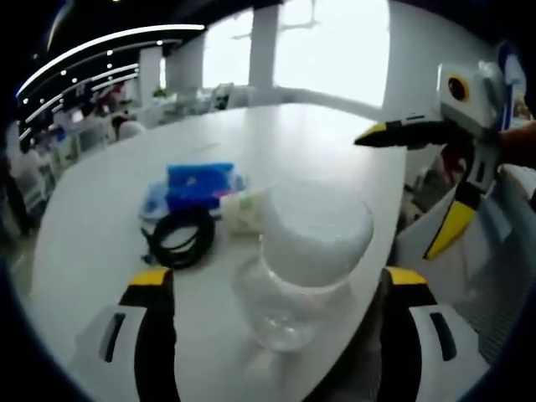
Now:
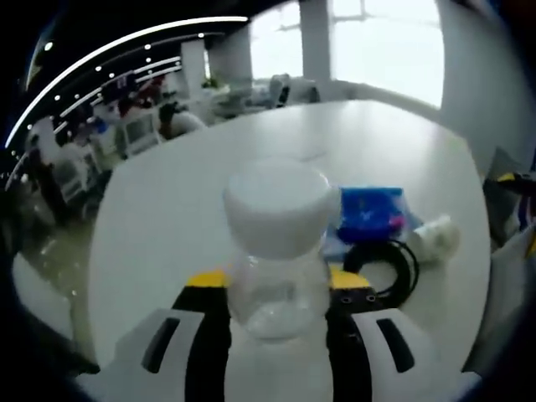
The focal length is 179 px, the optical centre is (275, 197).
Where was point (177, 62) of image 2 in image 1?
[136, 69]
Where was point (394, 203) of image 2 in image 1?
[226, 178]
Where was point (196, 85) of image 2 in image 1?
[148, 94]
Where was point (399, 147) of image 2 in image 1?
[296, 138]
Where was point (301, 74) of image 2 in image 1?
[246, 83]
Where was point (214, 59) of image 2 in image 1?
[170, 67]
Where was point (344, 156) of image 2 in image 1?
[224, 148]
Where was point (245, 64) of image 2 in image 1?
[197, 72]
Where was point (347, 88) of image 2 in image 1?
[288, 94]
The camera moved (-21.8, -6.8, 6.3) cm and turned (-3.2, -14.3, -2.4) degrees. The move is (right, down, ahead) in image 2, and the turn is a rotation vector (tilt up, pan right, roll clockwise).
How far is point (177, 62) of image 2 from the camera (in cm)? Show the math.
In image 1: (136, 69)
Lens distortion: too large to triangulate
Depth ≈ 345.6 cm
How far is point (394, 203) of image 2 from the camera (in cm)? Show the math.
In image 1: (226, 178)
Lens distortion: too large to triangulate
Depth ≈ 26.3 cm
